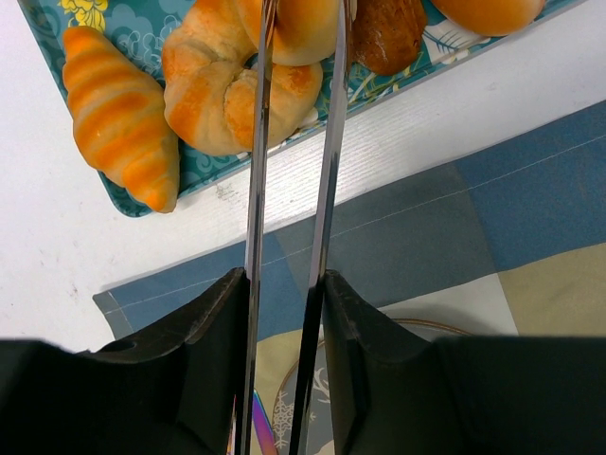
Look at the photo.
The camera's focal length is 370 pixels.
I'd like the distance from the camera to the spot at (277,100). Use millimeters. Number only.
232

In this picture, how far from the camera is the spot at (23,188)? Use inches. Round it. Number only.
14

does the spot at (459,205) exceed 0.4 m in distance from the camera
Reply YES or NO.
NO.

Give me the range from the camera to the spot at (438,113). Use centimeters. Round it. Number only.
24

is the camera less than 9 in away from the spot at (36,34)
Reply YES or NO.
NO.

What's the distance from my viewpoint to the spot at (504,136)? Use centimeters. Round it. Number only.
23

